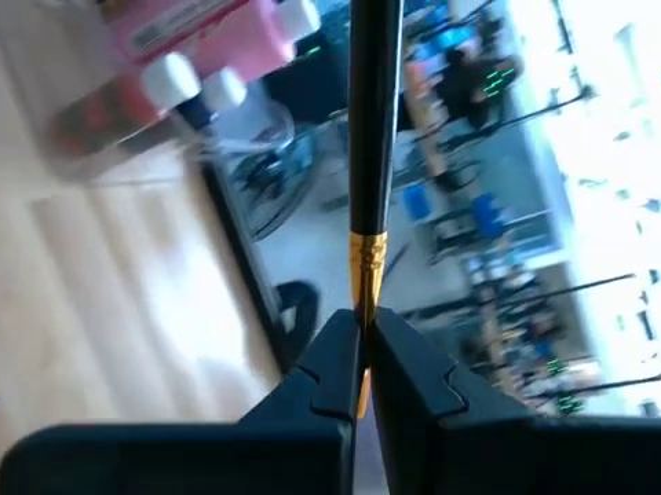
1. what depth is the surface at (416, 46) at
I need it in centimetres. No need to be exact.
298 cm
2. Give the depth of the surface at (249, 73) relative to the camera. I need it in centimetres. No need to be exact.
34 cm
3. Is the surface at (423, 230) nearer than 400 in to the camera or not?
yes
